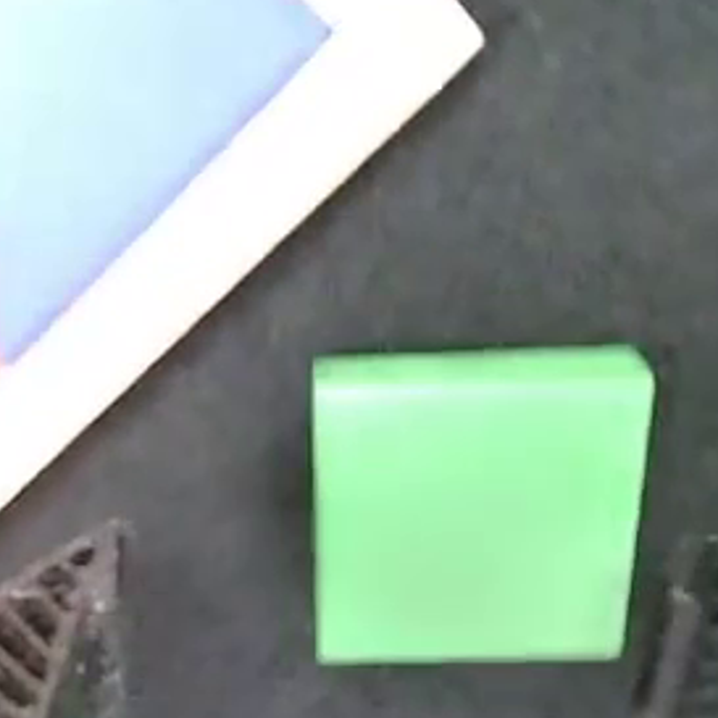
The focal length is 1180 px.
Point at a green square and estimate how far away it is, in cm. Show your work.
Location: (477, 501)
Edge pixels: (314, 507), (640, 501)
Apparent size = sqrt((640 - 314)**2 + (507 - 501)**2) = 326 px
True size ~ 3.4 cm
Depth = focal length * true size / apparent size = 1180 * 3.4 / 326 = 12.3 cm
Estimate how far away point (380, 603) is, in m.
0.131
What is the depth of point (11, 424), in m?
0.130
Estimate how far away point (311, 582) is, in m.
0.143
